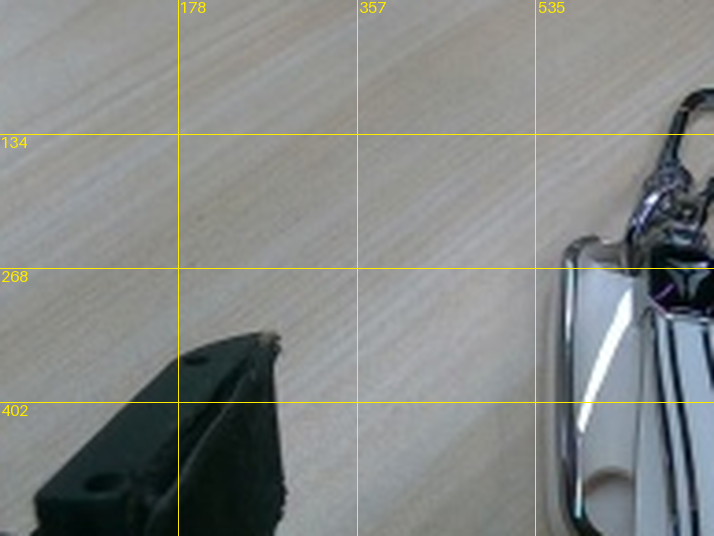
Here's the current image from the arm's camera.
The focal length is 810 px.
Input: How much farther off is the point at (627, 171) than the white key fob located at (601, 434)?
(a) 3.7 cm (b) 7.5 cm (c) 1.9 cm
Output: (a)
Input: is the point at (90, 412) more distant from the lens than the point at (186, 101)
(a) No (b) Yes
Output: (a)
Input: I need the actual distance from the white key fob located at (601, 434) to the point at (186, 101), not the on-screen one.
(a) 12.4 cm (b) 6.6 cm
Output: (a)
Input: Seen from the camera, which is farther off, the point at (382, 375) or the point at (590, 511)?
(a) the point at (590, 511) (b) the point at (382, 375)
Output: (b)
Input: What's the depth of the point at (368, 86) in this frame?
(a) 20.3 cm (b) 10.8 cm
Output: (a)
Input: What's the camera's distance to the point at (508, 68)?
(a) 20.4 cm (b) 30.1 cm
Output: (a)
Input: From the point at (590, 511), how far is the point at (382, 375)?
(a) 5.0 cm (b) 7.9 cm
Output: (a)
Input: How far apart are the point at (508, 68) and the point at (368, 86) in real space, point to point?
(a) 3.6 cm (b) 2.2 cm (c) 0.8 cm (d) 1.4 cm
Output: (a)
